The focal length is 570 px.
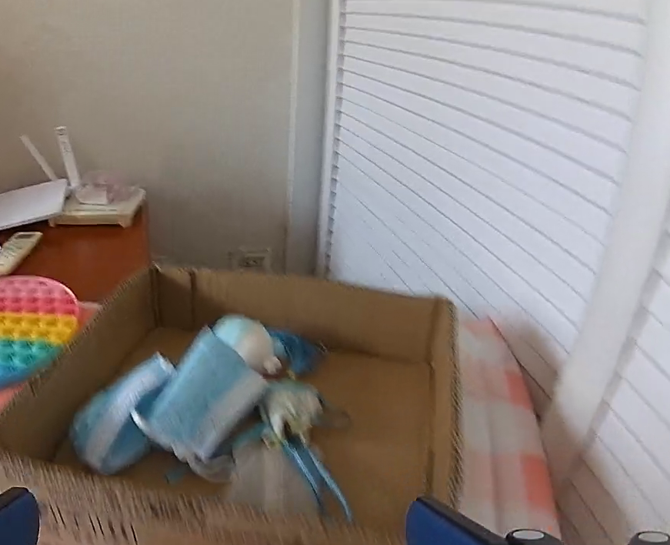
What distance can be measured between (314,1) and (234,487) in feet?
2.874

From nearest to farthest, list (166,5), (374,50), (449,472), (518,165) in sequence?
(449,472)
(518,165)
(374,50)
(166,5)

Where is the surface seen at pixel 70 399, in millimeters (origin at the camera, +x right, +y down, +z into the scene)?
(-176, 82, 347)

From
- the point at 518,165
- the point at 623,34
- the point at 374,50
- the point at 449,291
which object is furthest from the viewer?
the point at 374,50

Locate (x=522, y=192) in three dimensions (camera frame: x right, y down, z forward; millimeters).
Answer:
(176, -77, 514)

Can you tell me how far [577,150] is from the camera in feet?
1.420

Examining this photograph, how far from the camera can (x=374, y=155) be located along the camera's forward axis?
85.8 cm

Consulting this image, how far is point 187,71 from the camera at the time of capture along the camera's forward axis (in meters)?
0.947

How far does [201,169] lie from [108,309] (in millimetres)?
675

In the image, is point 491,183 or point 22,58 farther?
point 22,58

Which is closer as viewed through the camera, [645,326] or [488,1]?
[645,326]

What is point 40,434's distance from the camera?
1.015 feet

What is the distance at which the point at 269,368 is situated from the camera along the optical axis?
40.9 cm

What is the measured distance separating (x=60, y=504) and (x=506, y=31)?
1.736 ft

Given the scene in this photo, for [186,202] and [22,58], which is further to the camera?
[186,202]

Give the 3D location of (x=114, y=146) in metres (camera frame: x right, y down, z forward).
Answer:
(-0.383, -0.235, 0.957)

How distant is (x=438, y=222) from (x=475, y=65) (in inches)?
7.69

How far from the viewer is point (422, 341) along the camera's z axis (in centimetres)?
46.4

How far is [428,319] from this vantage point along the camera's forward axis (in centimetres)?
45.6

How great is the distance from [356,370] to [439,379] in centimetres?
7.5

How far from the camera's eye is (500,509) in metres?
0.344

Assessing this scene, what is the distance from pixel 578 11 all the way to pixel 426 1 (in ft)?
0.909

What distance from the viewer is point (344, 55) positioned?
0.935 meters
